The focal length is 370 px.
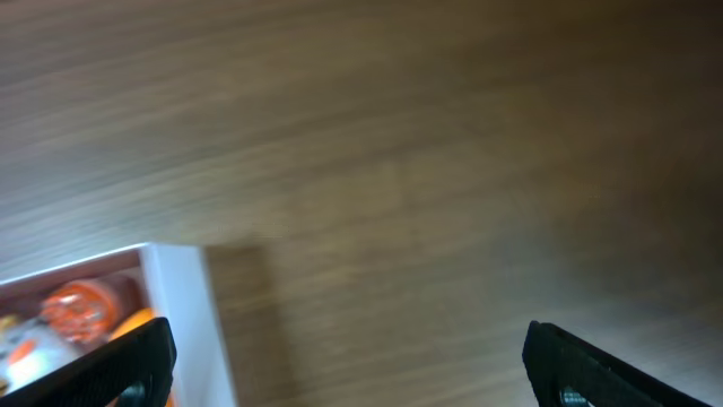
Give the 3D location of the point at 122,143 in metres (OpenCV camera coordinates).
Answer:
(-0.237, -0.060, 0.366)

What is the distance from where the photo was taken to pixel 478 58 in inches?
15.08

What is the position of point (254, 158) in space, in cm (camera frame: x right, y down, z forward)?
(-10.3, -4.3, 36.3)

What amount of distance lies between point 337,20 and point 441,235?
0.821 feet

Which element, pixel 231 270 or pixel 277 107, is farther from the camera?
pixel 277 107

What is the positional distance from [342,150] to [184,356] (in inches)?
8.70

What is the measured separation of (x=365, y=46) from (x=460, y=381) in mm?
340

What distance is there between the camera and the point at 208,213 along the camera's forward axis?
1.162 feet

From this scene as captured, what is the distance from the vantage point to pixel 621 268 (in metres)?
0.346

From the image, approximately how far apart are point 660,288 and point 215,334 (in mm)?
415

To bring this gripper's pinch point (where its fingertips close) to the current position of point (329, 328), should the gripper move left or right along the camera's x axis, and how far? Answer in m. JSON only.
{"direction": "left", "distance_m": 0.026}

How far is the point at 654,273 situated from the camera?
1.132ft

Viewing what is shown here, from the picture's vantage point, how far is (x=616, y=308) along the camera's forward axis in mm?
340

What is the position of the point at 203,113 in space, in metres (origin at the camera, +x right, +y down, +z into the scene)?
(-0.157, -0.090, 0.372)

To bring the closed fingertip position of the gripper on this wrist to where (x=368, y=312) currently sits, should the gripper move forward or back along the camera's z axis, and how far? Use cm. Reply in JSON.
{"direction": "forward", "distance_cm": 24.4}

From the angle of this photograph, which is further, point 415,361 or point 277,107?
point 277,107

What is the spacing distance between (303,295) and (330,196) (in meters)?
0.097

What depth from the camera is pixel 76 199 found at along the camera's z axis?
356 millimetres

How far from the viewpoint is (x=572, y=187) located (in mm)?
359

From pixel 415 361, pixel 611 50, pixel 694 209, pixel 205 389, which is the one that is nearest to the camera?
pixel 205 389

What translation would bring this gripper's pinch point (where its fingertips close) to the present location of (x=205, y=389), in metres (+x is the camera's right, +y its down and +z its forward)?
(-0.117, 0.109, 0.184)

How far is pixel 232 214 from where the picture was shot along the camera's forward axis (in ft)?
1.162

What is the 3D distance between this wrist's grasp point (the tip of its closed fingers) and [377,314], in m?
0.254

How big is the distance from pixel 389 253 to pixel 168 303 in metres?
0.188

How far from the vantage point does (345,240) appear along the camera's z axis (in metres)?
0.350

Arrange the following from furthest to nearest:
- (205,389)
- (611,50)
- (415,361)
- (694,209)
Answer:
1. (611,50)
2. (694,209)
3. (415,361)
4. (205,389)
